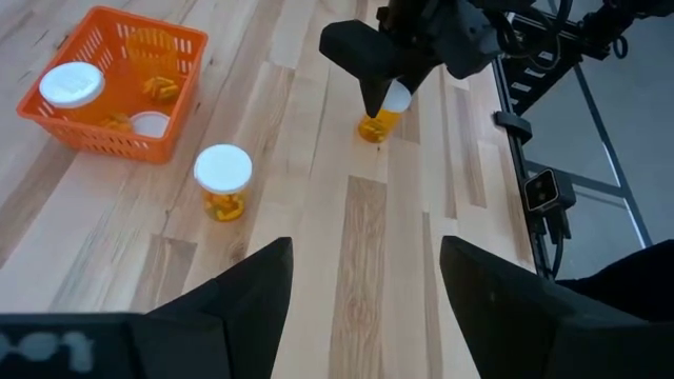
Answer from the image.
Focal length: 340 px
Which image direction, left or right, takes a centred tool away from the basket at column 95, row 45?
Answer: Right.
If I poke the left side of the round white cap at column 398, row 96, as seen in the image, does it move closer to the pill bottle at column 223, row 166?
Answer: No.
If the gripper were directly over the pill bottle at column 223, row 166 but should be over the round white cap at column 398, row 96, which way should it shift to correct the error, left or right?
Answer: Right.
